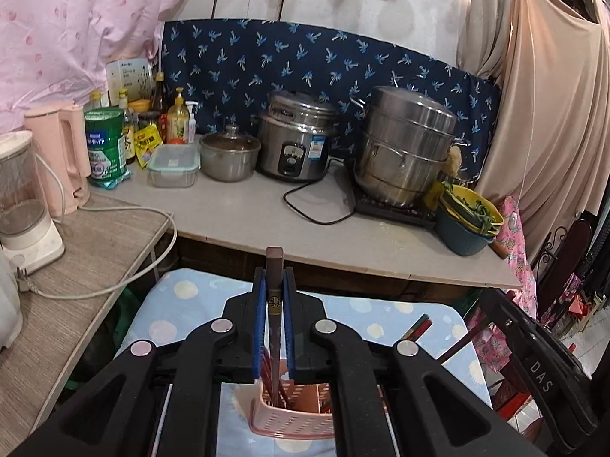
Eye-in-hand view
The true width of the small lidded pot @ (229,155) is 0.173 m.
From the pink perforated utensil holder @ (291,415) to the rice cooker @ (295,141) it is 0.683 m.
Taking depth into account, the small lidded pot @ (229,155) and the side table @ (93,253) are 0.459 m apart.
As for the rice cooker and the side table, the farther away is the rice cooker.
A straight line from the steel steamer pot @ (405,145) to the green can @ (103,145) would be 0.801 m long.
